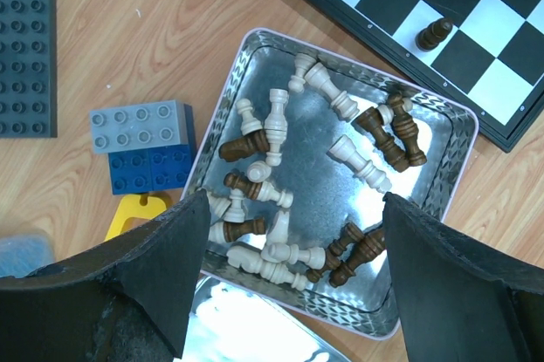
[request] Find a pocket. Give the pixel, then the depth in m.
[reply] Not in the image
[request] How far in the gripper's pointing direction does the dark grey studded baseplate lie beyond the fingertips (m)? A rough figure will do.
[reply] 0.17 metres
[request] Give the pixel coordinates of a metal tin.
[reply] (455, 126)
